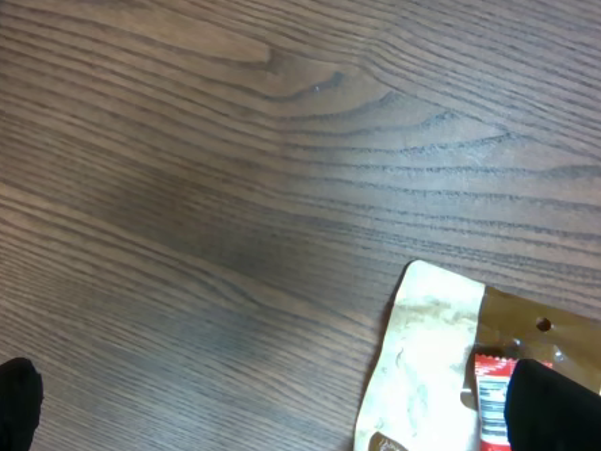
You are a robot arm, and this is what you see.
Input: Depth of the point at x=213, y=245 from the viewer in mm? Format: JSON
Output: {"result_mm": 248}
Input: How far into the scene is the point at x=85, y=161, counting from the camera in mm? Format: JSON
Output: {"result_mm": 243}
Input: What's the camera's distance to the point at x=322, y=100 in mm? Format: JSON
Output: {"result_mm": 237}
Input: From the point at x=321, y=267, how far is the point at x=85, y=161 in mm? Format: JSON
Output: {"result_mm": 147}
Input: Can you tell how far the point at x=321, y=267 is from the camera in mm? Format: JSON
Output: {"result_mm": 249}
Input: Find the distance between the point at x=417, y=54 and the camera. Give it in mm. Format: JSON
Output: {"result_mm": 234}
